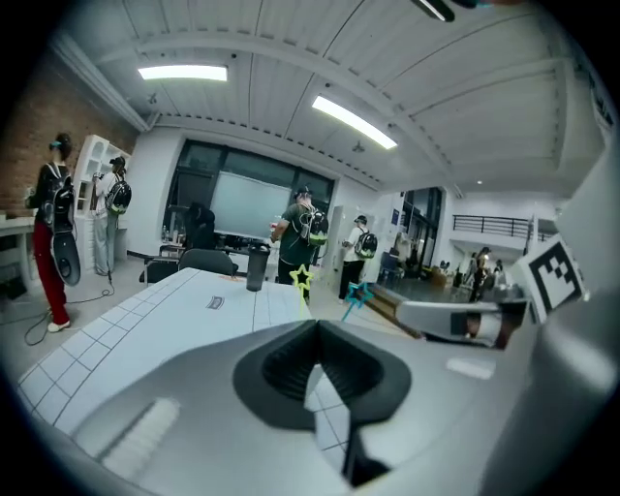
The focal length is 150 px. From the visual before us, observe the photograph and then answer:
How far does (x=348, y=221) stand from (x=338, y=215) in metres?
0.235

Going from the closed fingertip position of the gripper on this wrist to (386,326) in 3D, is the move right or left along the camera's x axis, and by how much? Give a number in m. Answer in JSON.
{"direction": "right", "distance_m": 1.081}

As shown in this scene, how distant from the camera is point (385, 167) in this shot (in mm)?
2756

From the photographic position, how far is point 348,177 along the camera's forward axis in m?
3.281

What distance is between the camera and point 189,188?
2328 mm

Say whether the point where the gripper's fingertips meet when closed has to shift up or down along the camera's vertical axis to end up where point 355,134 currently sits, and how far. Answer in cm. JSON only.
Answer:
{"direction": "up", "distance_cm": 195.5}

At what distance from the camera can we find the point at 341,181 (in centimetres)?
323.4

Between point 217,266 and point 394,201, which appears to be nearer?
point 217,266

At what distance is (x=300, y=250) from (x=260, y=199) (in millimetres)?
1945

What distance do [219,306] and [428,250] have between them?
7404mm

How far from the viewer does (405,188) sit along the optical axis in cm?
292.4

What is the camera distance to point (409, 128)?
4.488 ft

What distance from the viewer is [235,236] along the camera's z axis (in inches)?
115.85

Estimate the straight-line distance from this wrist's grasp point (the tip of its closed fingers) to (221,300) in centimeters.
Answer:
49.9

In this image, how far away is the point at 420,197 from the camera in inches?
193.26

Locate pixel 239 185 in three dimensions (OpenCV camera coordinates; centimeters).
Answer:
(-157.4, -132.4, 275.7)

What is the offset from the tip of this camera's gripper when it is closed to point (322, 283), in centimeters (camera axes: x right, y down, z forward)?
(16.3, 71.7, 299.9)

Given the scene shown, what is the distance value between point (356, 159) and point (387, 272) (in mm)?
3156

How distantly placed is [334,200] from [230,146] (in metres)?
2.615

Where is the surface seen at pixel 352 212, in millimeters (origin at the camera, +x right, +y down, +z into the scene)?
(787, -735, 2936)

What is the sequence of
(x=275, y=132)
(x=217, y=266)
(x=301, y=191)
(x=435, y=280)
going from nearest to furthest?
(x=217, y=266) < (x=301, y=191) < (x=275, y=132) < (x=435, y=280)

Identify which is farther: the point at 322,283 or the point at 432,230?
the point at 432,230

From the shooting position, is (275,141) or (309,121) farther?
(275,141)

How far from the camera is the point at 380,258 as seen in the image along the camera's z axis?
132.86 inches

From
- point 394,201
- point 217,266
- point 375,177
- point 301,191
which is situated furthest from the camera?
point 394,201

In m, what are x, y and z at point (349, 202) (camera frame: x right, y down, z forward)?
(0.844, -1.088, 3.387)

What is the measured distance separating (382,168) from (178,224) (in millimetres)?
4507
